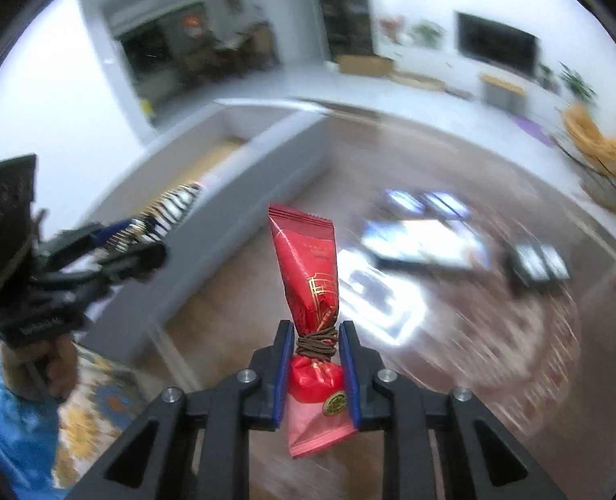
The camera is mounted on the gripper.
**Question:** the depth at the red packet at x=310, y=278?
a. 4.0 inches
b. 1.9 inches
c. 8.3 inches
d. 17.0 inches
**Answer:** a.

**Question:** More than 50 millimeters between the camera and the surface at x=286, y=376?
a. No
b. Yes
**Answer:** b.

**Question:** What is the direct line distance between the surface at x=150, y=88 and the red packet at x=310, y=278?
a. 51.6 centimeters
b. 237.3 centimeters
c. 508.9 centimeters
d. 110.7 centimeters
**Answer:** c.

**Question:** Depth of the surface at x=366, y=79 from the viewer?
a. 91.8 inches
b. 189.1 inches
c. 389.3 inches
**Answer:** a.

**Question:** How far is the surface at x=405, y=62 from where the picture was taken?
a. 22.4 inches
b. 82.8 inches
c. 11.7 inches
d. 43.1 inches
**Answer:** b.

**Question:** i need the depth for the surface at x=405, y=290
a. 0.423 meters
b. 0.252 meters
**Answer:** b.

